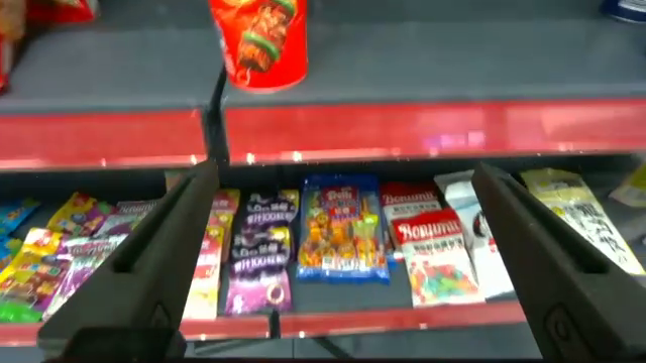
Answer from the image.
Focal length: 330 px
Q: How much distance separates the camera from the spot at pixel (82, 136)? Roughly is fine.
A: 25 centimetres
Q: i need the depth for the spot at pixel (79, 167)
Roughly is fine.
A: 25 centimetres
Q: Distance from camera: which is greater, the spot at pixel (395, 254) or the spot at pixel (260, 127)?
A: The spot at pixel (395, 254)
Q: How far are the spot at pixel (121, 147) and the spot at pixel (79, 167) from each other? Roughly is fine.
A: 4 centimetres
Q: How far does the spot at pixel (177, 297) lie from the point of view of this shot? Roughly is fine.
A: 9 centimetres
